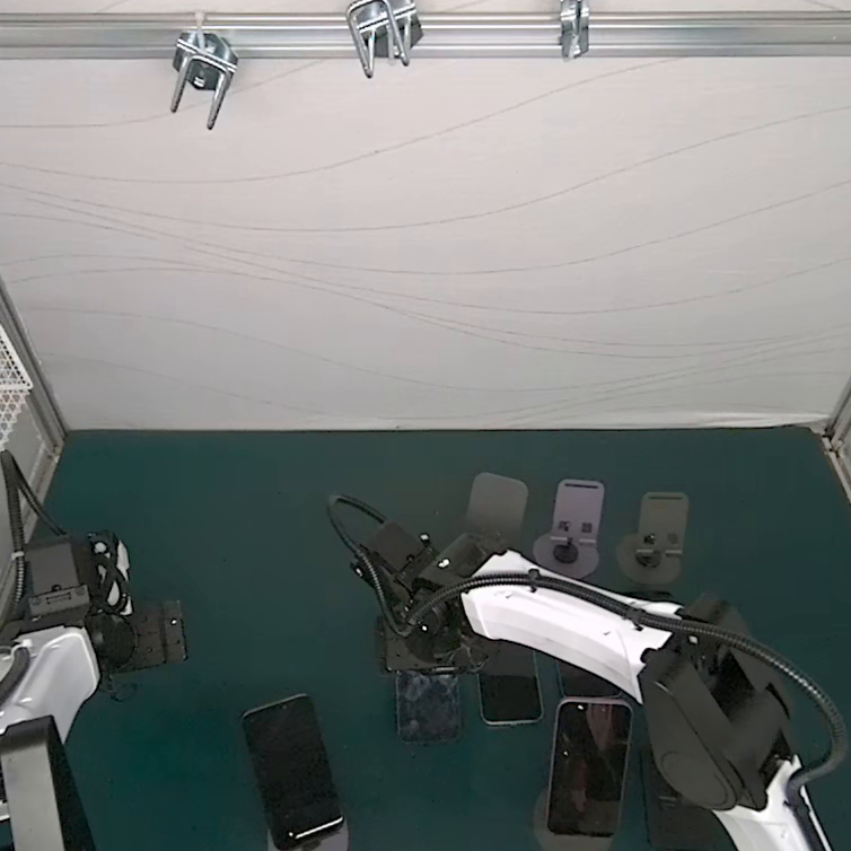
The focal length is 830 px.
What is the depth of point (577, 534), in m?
1.054
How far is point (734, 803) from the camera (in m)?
0.567
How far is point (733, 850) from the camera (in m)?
0.643
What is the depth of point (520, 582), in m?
0.659
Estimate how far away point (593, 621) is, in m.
0.615
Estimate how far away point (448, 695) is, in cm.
93.3
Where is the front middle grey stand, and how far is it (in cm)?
(566, 847), 85.5 cm
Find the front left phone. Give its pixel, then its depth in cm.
(300, 792), 78.8 cm
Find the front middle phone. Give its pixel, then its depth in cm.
(588, 798), 79.6 cm
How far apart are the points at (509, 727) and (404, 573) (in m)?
0.282
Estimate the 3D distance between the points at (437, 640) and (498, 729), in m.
0.276
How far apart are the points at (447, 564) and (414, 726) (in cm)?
28.2
